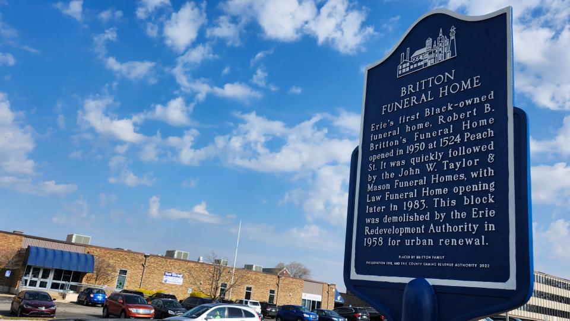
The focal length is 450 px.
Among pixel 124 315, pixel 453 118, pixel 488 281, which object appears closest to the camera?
pixel 488 281

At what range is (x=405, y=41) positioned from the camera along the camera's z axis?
31.7ft

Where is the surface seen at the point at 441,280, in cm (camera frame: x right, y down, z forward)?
(261, 201, 743)

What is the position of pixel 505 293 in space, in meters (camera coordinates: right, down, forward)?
(3.27, 1.97, 6.61)

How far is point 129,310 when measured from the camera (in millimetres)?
23016

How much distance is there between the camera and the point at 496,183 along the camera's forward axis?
7219 mm

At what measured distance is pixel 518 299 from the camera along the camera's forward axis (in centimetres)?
643

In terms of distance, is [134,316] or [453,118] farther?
[134,316]

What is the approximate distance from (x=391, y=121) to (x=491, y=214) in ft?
10.0

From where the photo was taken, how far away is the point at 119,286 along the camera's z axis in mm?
40844

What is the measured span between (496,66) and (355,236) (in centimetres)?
417

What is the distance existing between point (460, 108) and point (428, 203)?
183 cm

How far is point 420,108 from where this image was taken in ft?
29.4

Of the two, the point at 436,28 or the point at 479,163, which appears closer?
the point at 479,163

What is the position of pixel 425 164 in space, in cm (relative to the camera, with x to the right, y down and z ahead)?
(265, 8, 841)

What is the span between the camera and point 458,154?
790 cm

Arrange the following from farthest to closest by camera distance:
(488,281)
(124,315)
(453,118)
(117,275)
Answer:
(117,275)
(124,315)
(453,118)
(488,281)

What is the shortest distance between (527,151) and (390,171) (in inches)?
102

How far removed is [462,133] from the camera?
801 centimetres

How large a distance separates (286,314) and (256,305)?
11.5 feet

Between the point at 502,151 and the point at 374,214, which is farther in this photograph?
the point at 374,214

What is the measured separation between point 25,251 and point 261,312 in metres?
20.0

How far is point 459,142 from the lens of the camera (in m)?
7.96
